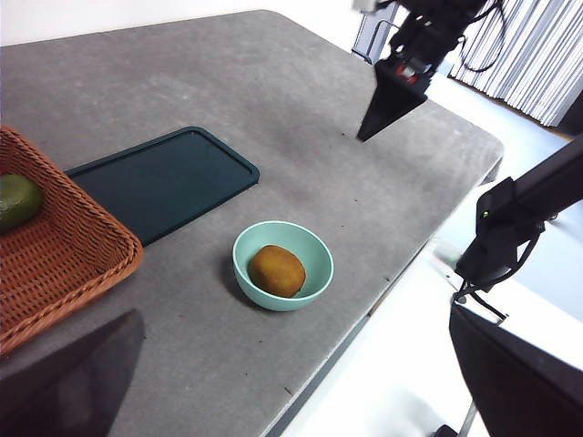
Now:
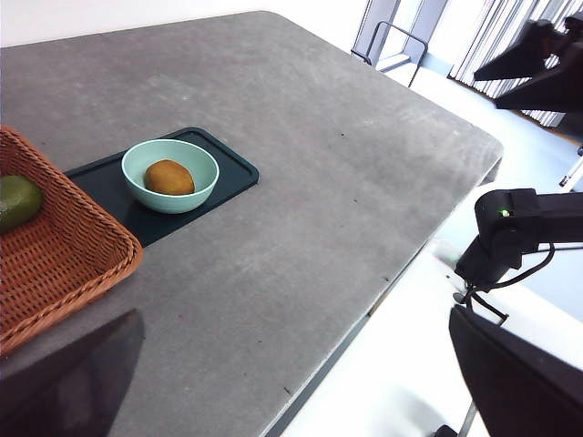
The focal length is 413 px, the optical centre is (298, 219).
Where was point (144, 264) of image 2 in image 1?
[144, 263]
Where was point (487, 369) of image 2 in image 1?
on the gripper
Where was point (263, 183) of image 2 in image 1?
[264, 182]
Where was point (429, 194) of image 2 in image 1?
[429, 194]
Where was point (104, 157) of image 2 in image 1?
[104, 156]
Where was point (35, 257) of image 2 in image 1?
[35, 256]
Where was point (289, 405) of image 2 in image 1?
[289, 405]
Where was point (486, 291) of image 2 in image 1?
[486, 291]
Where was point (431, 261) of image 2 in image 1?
[431, 261]
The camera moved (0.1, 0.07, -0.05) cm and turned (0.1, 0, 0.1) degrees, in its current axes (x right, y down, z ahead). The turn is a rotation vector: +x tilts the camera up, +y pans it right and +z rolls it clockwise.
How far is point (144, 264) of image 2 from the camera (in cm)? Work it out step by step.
Same point in image 1: (144, 263)
Lens distortion: small
Corrected for the turn = (144, 263) rotated by (-0.1, 0, -0.1) degrees = (144, 264)
Shift in x = 144 - 144 = 0 px, too small to triangulate
Depth by eye ≈ 49.6 cm
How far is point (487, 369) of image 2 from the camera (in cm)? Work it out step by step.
Same point in image 1: it moves with the camera, so can't triangulate
Depth by eye ≈ 10.1 cm
